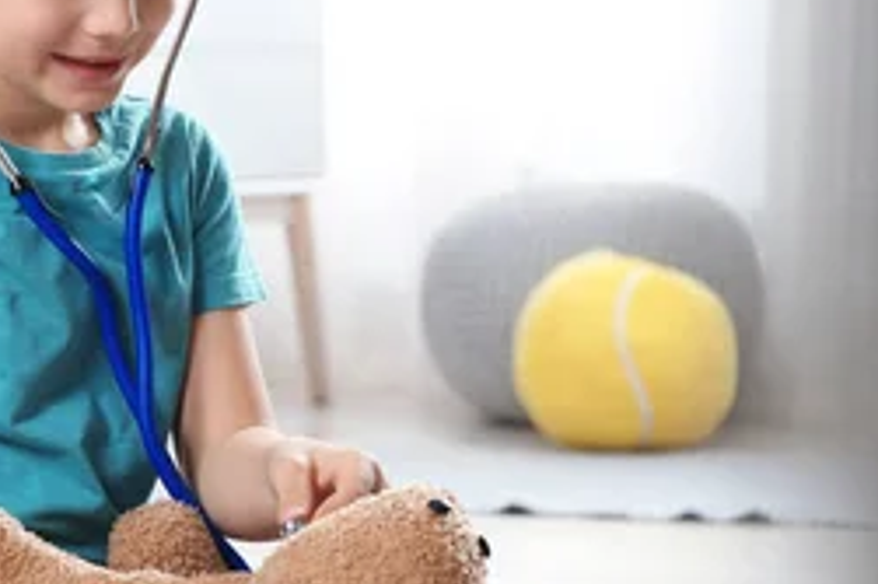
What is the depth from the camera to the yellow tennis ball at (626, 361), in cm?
336.7
